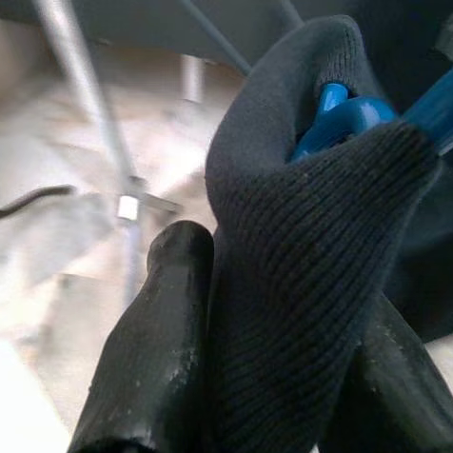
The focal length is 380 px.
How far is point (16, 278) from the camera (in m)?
0.800
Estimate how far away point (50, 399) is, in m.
0.665
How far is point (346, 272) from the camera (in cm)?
5.4
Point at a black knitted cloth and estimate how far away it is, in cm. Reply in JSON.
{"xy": [308, 235], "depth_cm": 5.4}
